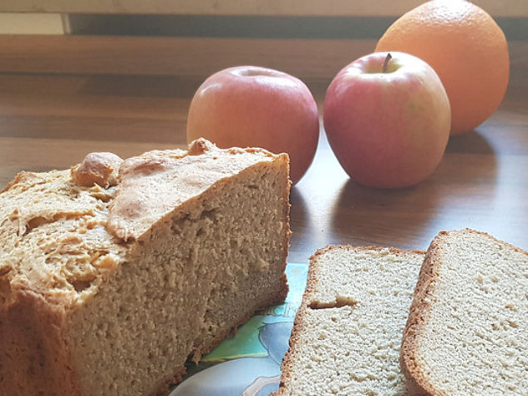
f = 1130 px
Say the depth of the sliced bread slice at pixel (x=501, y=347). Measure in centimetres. The camera is 47 centimetres from the sliced bread slice at pixel (x=501, y=347).
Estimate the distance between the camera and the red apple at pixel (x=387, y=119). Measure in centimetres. Approximately 59 centimetres.
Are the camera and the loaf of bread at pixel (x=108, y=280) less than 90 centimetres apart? yes
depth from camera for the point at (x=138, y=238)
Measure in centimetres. 44 centimetres, roughly.
